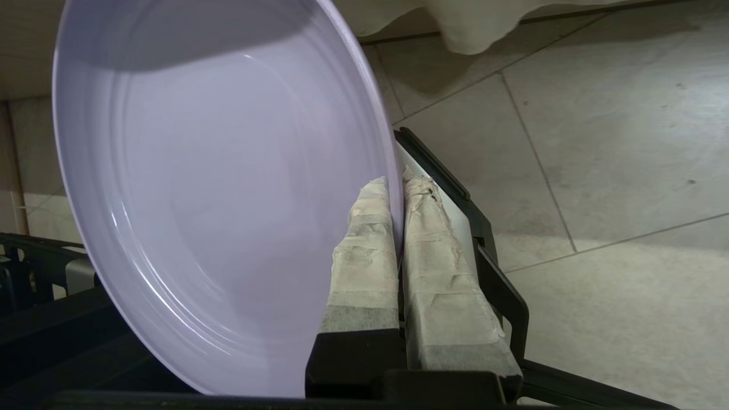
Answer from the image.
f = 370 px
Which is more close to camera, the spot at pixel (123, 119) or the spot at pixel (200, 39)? That's the spot at pixel (200, 39).
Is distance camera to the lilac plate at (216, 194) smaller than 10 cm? no
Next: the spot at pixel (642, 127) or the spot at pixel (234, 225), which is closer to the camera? the spot at pixel (234, 225)
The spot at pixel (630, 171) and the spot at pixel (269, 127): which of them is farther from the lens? Farther: the spot at pixel (630, 171)
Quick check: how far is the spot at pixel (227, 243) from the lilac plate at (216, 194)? It comes to 2.7 cm.
